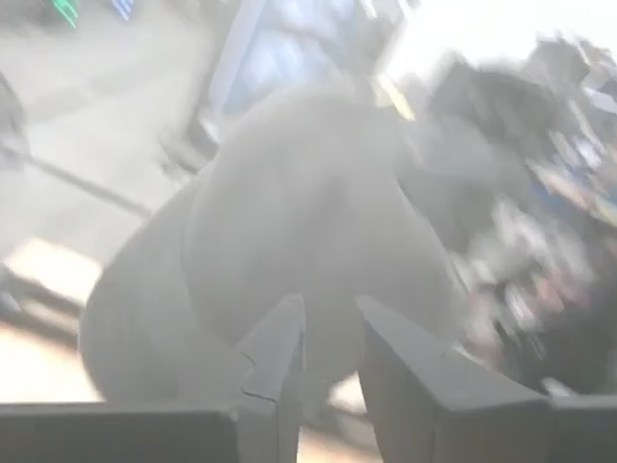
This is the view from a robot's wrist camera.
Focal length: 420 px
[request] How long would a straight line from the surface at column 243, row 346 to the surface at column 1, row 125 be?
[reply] Approx. 2.81 m.
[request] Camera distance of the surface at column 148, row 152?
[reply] Approx. 3.11 m.
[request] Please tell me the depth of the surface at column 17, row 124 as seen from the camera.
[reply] Approx. 2.29 m.
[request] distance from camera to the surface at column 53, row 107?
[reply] Approx. 2.99 m.
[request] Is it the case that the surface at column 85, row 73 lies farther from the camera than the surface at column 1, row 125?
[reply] Yes.
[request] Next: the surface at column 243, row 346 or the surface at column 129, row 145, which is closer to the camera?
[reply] The surface at column 243, row 346.
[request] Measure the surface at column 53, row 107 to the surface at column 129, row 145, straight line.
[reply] Approx. 0.63 m.
